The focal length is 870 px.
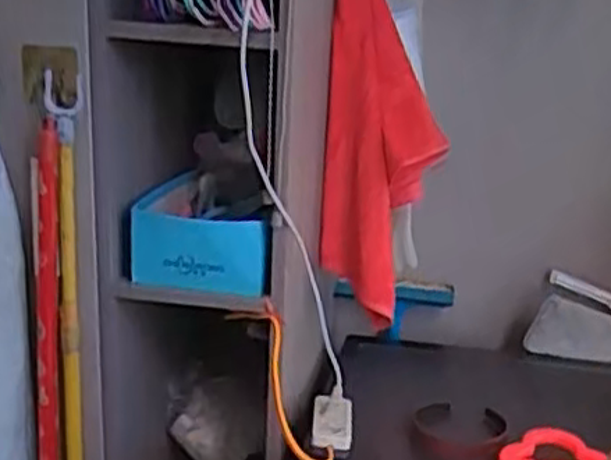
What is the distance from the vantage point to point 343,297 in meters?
1.538

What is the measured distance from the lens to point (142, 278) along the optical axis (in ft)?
3.516

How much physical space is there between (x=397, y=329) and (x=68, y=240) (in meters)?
0.567

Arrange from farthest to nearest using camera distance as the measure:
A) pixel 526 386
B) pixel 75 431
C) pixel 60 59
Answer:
1. pixel 526 386
2. pixel 75 431
3. pixel 60 59

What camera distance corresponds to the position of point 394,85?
117.2cm

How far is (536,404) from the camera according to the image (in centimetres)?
134.5

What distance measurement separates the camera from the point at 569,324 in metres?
1.382

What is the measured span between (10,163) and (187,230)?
10.50 inches

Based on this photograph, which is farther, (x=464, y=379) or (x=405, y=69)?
(x=464, y=379)

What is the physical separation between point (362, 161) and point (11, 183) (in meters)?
0.468

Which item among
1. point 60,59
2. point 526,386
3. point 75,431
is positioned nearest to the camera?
point 60,59

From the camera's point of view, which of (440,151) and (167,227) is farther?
(440,151)

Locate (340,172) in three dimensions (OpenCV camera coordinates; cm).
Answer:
(5.1, -8.3, 126.5)

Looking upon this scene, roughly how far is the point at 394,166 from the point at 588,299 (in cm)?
41.5

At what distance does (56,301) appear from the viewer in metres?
1.128

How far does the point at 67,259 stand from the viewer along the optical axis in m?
1.093

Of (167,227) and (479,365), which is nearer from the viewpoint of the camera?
(167,227)

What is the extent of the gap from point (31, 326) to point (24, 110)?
27.1 centimetres

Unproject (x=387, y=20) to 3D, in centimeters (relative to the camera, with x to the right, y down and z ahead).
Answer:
(10.4, -26.2, 110.3)

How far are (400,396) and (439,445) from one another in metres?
0.239

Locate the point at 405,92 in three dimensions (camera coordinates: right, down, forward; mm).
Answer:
(136, -185, 1183)

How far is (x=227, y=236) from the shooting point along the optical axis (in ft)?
3.425

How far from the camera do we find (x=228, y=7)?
3.147 feet
